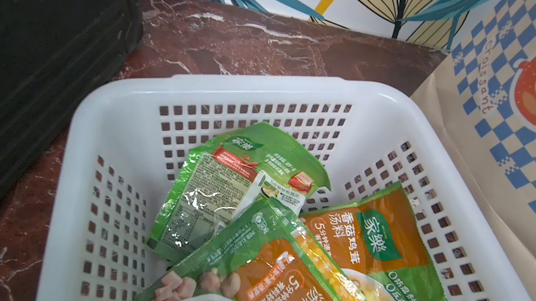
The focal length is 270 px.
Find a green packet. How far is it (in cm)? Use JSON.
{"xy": [254, 163], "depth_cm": 25.1}
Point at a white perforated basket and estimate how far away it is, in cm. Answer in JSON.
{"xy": [139, 122], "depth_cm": 20.1}
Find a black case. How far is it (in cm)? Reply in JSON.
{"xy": [1, 20], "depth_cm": 17.5}
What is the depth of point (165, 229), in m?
0.225
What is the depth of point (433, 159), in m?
0.205
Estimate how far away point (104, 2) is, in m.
0.253
